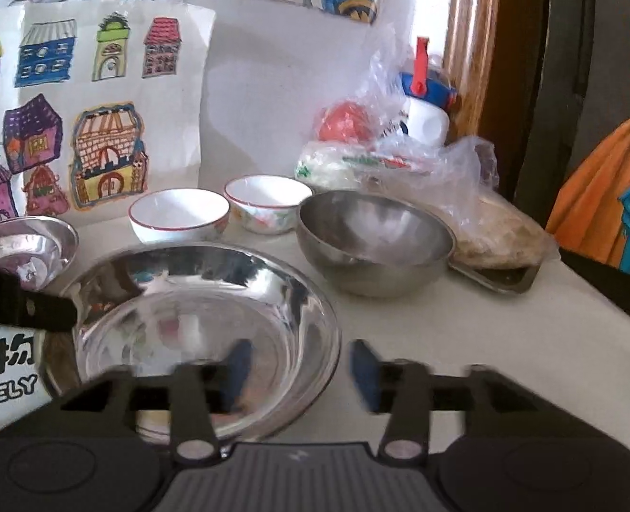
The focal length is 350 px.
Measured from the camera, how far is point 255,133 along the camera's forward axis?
0.40 meters

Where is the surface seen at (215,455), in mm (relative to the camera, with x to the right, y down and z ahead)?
(-17, 35, 53)

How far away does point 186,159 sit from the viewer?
13.76 inches

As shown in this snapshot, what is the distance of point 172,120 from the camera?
327 mm

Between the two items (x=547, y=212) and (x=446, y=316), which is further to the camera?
(x=547, y=212)

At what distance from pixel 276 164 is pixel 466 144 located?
23.8 cm

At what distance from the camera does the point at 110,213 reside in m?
0.32

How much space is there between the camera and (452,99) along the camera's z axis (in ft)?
1.43

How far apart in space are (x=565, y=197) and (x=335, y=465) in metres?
0.79

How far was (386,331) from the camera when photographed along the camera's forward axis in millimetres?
238

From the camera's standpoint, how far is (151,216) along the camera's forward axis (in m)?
0.29

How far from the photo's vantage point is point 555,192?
0.61 meters

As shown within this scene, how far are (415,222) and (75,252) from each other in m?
0.28

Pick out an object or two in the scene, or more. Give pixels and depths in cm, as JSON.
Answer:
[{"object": "steel plate", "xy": [210, 312], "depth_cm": 20.1}, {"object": "desk", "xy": [510, 341], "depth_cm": 24.0}, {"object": "white wall", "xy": [262, 112], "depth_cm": 39.4}]

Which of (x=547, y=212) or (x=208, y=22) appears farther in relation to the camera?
(x=547, y=212)

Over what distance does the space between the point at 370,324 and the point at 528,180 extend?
1.939ft

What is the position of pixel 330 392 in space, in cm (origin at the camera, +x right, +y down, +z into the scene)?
(0.9, 7.3, 18.0)

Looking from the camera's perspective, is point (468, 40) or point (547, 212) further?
point (547, 212)
